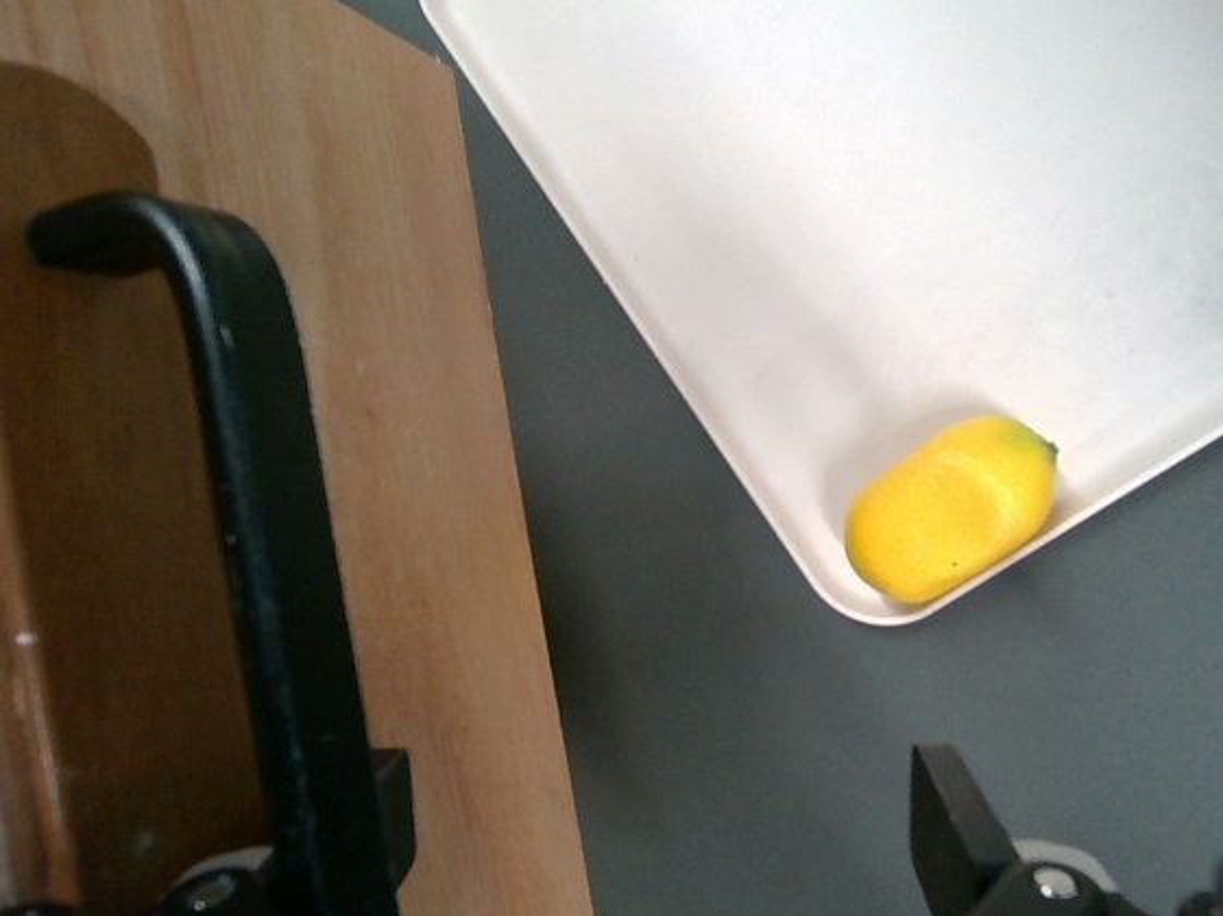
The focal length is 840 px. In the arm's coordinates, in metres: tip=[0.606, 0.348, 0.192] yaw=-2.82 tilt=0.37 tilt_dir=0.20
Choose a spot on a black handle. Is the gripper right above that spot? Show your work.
Black handle: at (332, 884)
Where the gripper would land: (852, 575)
Gap right in the picture ~ -0.020 m
Gap up in the picture ~ 0.003 m
Picture right, in the arm's axes = (cos(yaw), sin(yaw)) = (cos(-2.82), sin(-2.82)) = (-0.949, -0.316)
Picture up, in the arm's axes = (-sin(yaw), cos(yaw)) = (0.316, -0.949)
Move = gap right * picture right + gap up * picture up = -0.020 * (-0.949, -0.316) + 0.003 * (0.316, -0.949) = (0.020, 0.003) m
Target = tip + move = (0.606, 0.348) + (0.020, 0.003) = (0.626, 0.351) m
Length of the move = sqrt(0.020**2 + 0.003**2) = 0.02022 m
Lined up (within 0.02 m)? 0.02022 >= 0.02, so no
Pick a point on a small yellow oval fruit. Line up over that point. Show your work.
Small yellow oval fruit: at (966, 498)
Where the gripper would land: (852, 575)
Gap right in the picture ~ 0.042 m
Gap up in the picture ~ 0.030 m
Picture right, in the arm's axes = (cos(yaw), sin(yaw)) = (cos(-2.82), sin(-2.82)) = (-0.949, -0.316)
Picture up, in the arm's axes = (-sin(yaw), cos(yaw)) = (0.316, -0.949)
Move = gap right * picture right + gap up * picture up = 0.042 * (-0.949, -0.316) + 0.030 * (0.316, -0.949) = (-0.030, -0.042) m
Target = tip + move = (0.606, 0.348) + (-0.030, -0.042) = (0.576, 0.306) m
Length of the move = sqrt((-0.030)**2 + (-0.042)**2) = 0.052 m
Lined up already (within 0.02 m)? 0.052 >= 0.02, so no
